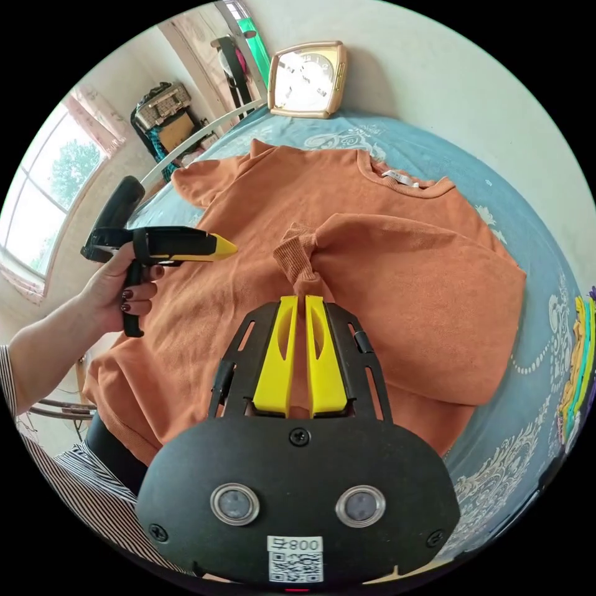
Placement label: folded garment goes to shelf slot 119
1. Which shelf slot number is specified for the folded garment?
The folded garment is assigned to shelf slot 119.
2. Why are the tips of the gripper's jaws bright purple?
They are yellow, not purple.
3. Depth-wise, which is further back, the spot at pixel (335, 201) or the spot at pixel (209, 193)?
the spot at pixel (209, 193)
4. The spot at pixel (213, 329) or the orange long-sleeve knit shirt seen at (260, 204): which one is farther away from the camera?
the orange long-sleeve knit shirt seen at (260, 204)
5. How do the spot at pixel (269, 275) and the spot at pixel (400, 274) compare, which is closer to the camera?
the spot at pixel (400, 274)
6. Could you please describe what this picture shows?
A fisheye view shows a person using black and yellow handheld grippers over an orange-brown long-sleeved top spread on a blue patterned cover, with a clock and a window in the background.
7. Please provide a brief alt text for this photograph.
Gripper folding a garment on a bed
8. In the actual world, the orange long-sleeve knit shirt seen at (260, 204) is how far from the spot at pixel (213, 329)? Write numbers in words.
twenty-five centimetres
